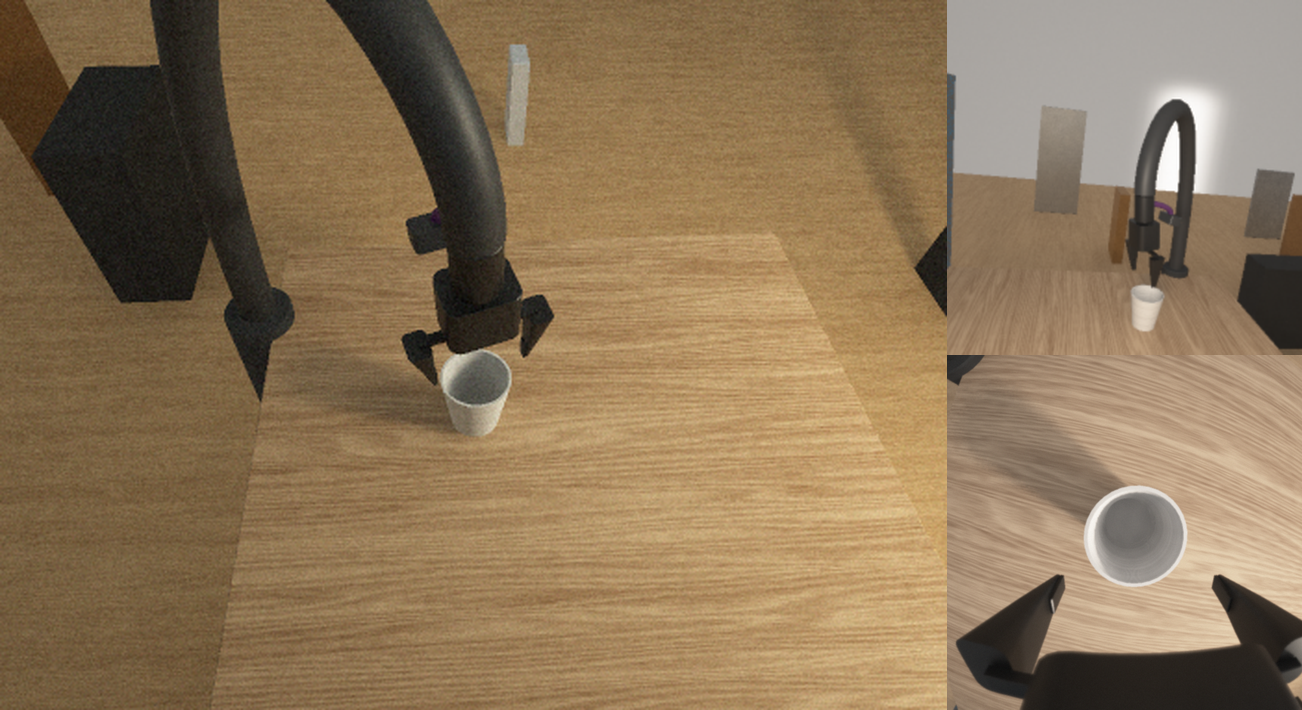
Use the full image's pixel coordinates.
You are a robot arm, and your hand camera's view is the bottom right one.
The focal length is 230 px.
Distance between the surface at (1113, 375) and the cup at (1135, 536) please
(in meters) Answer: 0.187
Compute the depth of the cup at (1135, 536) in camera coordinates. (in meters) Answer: 0.256
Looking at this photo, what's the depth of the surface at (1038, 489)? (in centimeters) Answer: 24.1
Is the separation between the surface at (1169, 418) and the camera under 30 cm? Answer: yep
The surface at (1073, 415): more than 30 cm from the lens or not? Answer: nope
